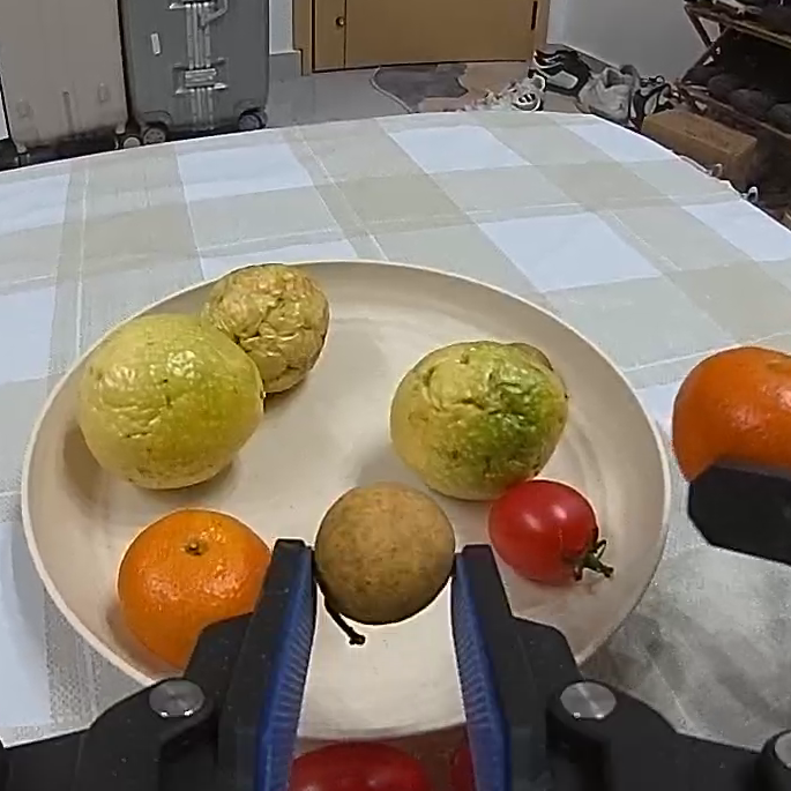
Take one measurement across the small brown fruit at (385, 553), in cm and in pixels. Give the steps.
Actual span: about 2.6 cm
Opposite edges: (375, 482), (395, 624)
Span in pixels = sqrt((395 - 375)^2 + (624 - 482)^2) = 143 px
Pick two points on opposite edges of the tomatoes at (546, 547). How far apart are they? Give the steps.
Actual span: about 4.0 cm
Opposite edges: (531, 479), (555, 586)
Span in pixels = sqrt((555 - 531)^2 + (586 - 479)^2) = 110 px
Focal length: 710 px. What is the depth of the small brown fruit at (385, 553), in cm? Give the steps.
Depth = focal length * actual span / span in pixels = 710 * 2.6 / 143 = 12.9 cm
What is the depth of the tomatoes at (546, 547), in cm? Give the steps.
Depth = focal length * actual span / span in pixels = 710 * 4.0 / 110 = 25.8 cm
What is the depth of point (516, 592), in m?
0.25
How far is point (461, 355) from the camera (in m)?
0.27
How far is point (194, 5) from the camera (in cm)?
187.3
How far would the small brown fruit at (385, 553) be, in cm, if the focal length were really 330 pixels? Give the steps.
Depth = focal length * actual span / span in pixels = 330 * 2.6 / 143 = 6.0 cm
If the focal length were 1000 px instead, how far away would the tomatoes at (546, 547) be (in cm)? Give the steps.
Depth = focal length * actual span / span in pixels = 1000 * 4.0 / 110 = 36.4 cm
